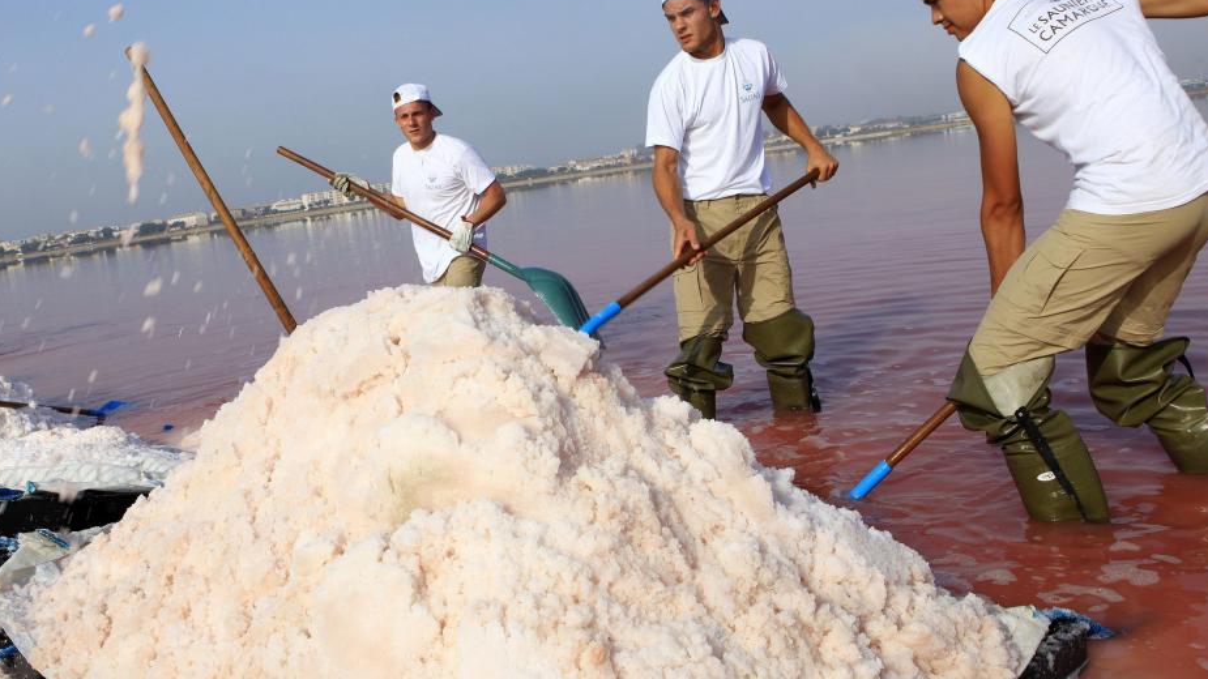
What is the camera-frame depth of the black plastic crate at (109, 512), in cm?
315.6
